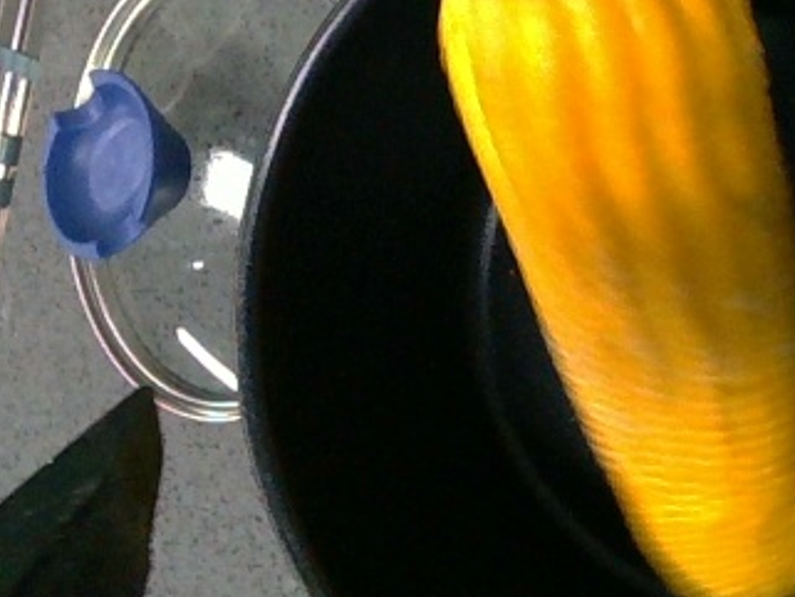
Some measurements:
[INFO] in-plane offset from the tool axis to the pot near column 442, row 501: 2 mm left, 112 mm down.
